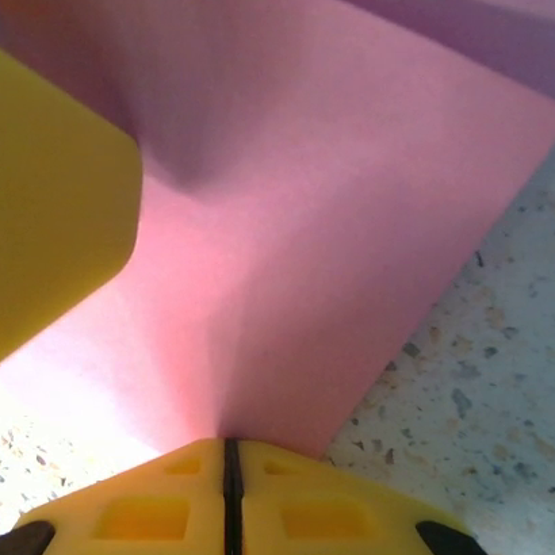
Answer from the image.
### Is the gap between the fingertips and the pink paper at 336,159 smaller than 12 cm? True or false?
true

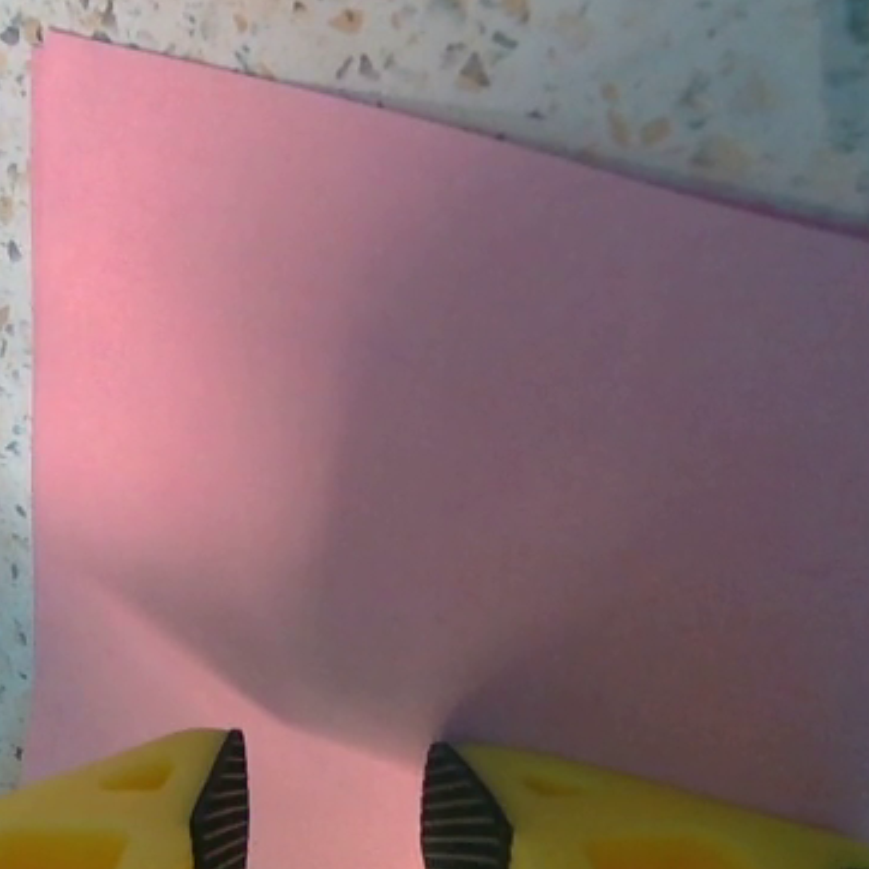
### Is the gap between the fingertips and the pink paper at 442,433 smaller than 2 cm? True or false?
false

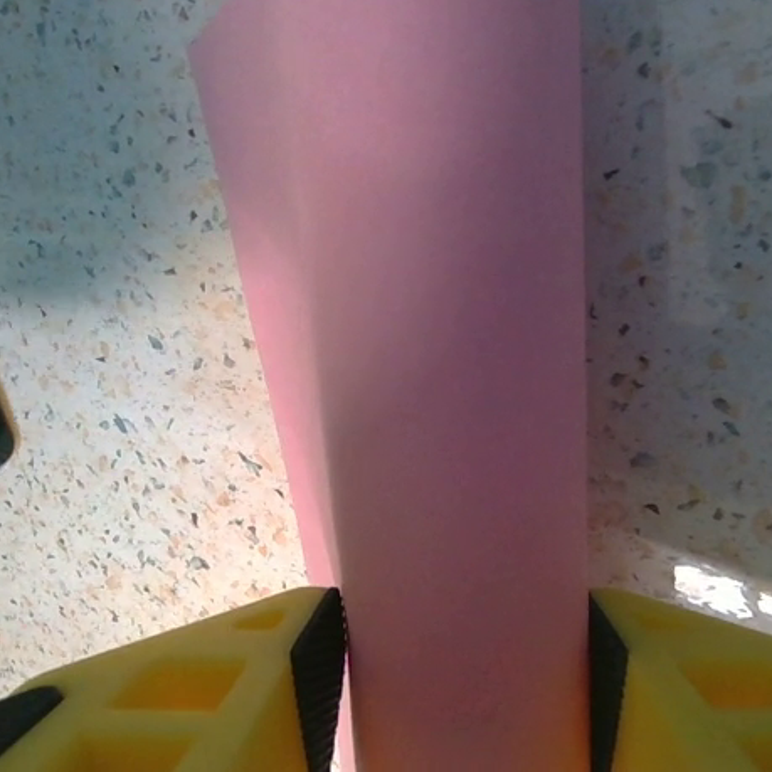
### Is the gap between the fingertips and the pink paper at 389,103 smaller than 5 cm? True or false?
false

